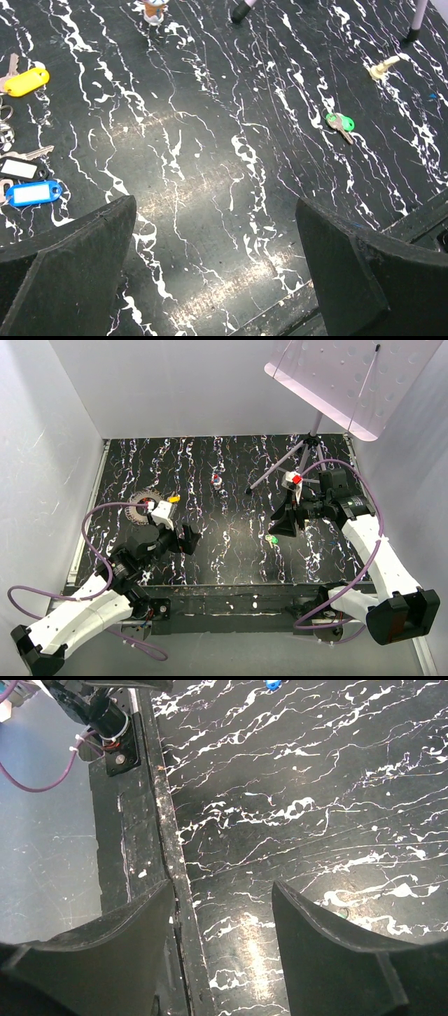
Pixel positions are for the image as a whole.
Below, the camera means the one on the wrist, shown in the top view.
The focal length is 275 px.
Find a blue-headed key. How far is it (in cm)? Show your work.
Position in the image: (35, 194)
Edge pixels: (32, 181), (35, 204)
Span in pixels = sqrt((35 - 32)^2 + (204 - 181)^2) = 23 px
Physical span: about 2.4 cm
Distance = focal length * physical span / span in pixels = 275 * 2.4 / 23 = 28.7 cm
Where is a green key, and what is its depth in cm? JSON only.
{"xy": [340, 124], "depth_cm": 40.7}
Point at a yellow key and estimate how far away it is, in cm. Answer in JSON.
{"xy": [26, 82], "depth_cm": 30.7}
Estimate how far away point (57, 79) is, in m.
0.323
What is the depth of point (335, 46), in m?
0.463
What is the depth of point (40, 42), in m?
0.331
